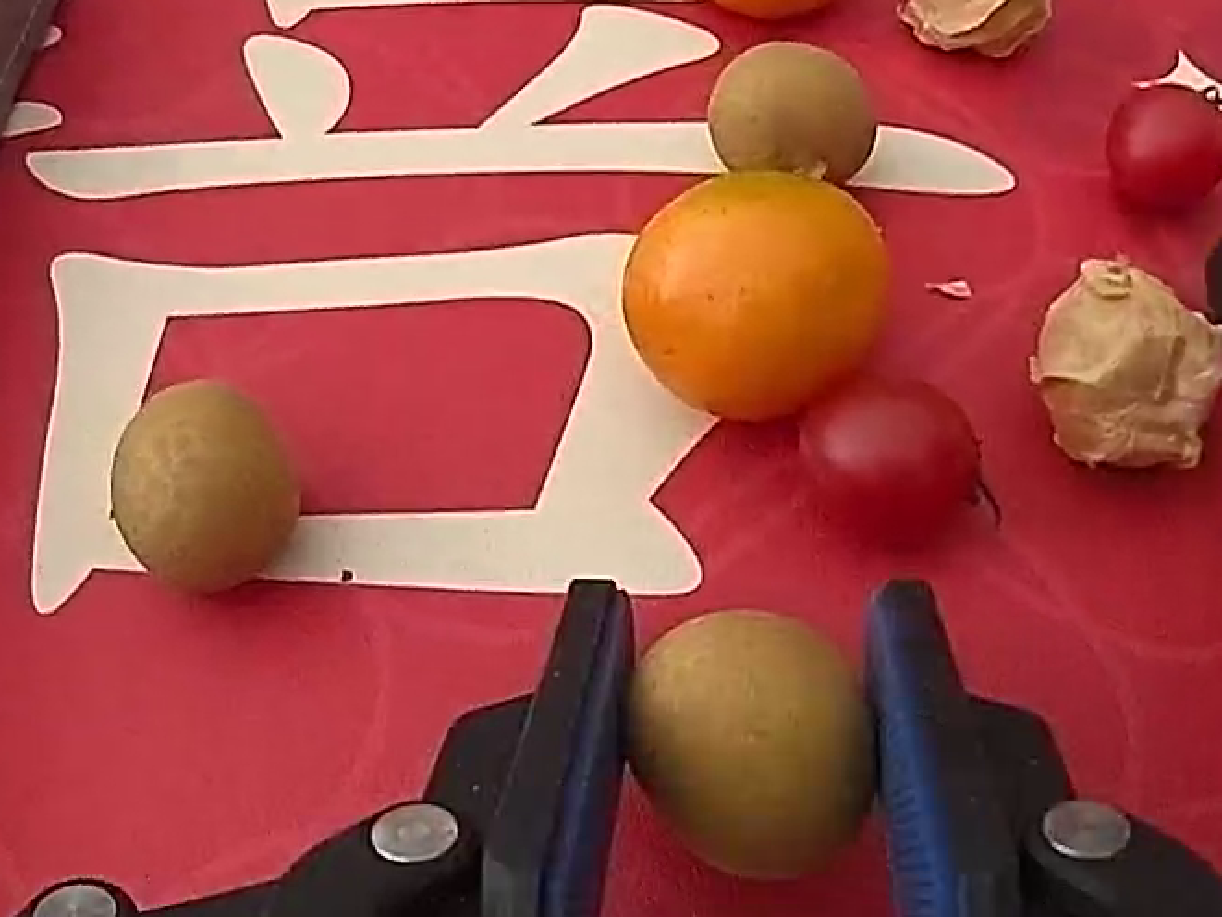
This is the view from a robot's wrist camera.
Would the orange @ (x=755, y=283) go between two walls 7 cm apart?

yes

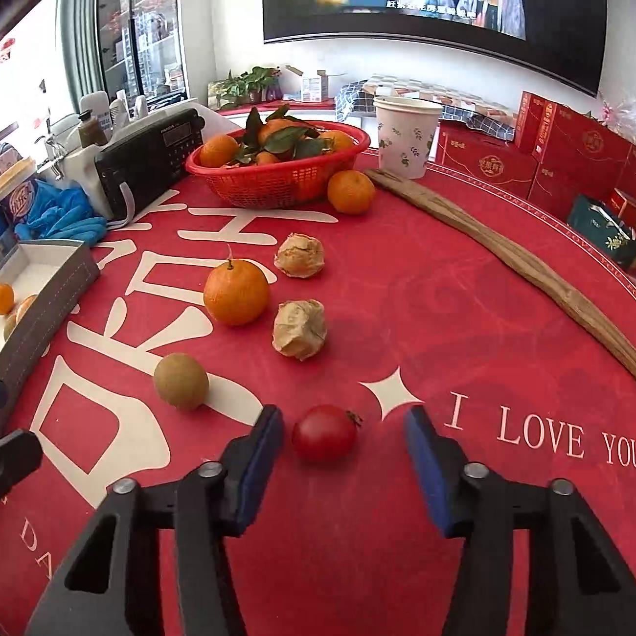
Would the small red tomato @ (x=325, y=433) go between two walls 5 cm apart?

yes

